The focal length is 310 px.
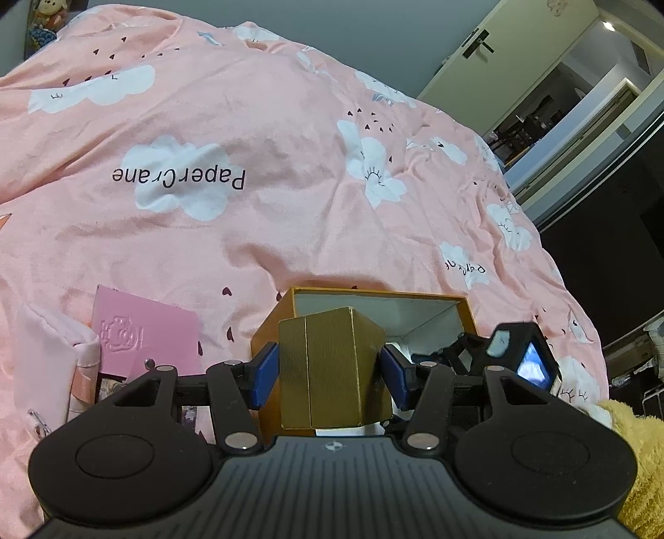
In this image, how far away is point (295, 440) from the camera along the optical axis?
0.061 metres

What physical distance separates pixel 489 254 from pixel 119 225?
661 millimetres

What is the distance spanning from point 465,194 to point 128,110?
717mm

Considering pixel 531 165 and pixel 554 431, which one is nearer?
pixel 554 431

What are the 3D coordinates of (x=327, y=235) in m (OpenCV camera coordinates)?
(-0.007, -0.048, 0.373)

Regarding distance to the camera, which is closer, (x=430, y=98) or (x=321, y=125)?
(x=321, y=125)

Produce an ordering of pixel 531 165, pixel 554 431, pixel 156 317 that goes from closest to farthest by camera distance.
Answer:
1. pixel 554 431
2. pixel 156 317
3. pixel 531 165

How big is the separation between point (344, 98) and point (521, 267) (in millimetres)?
528

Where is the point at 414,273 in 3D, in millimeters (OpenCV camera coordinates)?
(112, -4, 418)

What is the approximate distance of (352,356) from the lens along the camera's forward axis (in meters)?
0.121

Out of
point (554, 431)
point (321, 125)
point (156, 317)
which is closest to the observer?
point (554, 431)

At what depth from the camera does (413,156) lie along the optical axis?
2.158 feet

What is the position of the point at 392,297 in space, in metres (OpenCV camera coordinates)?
(0.054, 0.020, 0.275)

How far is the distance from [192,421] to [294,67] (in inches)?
20.00

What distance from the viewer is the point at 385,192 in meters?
0.516

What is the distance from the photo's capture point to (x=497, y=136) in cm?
336.6

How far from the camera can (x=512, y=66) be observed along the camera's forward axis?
145.1 centimetres

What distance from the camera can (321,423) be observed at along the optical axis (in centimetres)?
11.6

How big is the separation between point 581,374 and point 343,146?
0.560 m

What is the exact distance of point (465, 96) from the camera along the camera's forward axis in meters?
1.686

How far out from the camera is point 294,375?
128 mm

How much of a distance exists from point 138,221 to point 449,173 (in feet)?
2.327
